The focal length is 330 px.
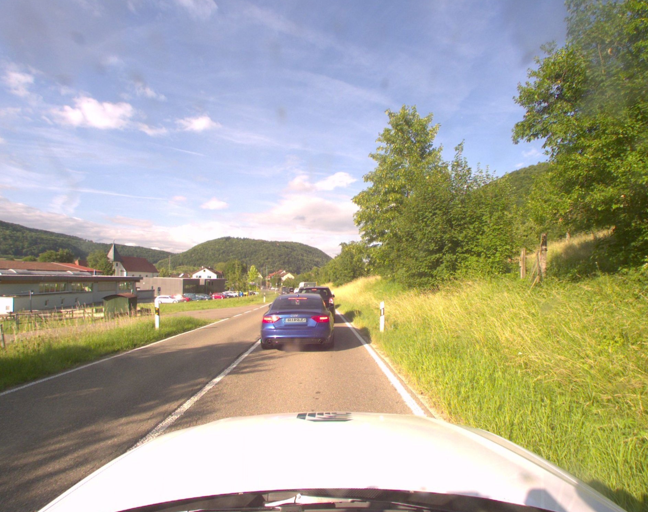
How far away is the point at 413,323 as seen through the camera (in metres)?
10.9

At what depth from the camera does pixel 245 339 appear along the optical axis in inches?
381

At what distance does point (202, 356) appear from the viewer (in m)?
7.25

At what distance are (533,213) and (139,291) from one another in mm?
82143

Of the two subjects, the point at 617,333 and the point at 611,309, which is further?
the point at 611,309

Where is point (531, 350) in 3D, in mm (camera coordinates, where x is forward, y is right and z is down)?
(5330, 3357, 1524)

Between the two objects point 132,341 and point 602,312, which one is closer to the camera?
point 602,312

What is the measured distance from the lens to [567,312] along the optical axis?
271 inches

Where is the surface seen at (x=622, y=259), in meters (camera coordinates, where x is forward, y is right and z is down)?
(8.27, 7.28, 0.11)

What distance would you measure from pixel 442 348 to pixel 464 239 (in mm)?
11679

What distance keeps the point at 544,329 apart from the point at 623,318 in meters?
1.19

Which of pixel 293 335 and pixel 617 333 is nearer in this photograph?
pixel 617 333

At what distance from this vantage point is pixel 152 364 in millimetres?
6515

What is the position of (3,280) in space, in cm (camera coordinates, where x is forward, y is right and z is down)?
(4270, -4173, 315)

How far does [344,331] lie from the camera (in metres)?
11.4

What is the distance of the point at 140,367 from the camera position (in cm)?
619

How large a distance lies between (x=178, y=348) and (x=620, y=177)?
1007 centimetres

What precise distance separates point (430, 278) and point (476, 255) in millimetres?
2778

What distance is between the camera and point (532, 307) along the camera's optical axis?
754 cm

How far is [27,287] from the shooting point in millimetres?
46969

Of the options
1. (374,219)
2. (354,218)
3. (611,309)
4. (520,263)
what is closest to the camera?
(611,309)

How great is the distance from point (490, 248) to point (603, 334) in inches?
466

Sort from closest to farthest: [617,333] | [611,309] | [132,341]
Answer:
[617,333] < [611,309] < [132,341]
